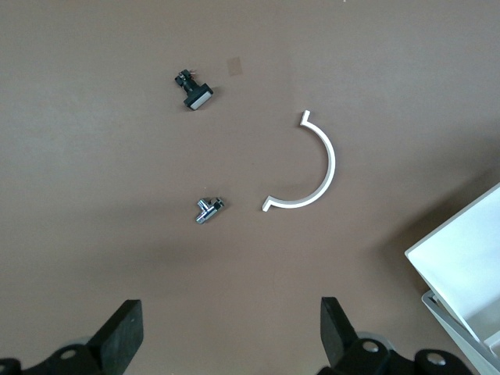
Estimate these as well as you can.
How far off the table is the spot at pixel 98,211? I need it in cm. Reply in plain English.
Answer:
It's 0.0 cm up.
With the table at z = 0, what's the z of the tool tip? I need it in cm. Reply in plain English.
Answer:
I'd estimate 41.2 cm.
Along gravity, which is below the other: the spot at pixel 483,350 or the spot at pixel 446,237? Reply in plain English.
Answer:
The spot at pixel 446,237 is lower.
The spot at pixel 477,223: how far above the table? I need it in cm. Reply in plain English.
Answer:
Its height is 5.9 cm.
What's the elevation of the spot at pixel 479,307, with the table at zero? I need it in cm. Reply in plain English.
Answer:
It's 7.3 cm up.
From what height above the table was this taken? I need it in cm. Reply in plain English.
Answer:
It's 56.2 cm up.
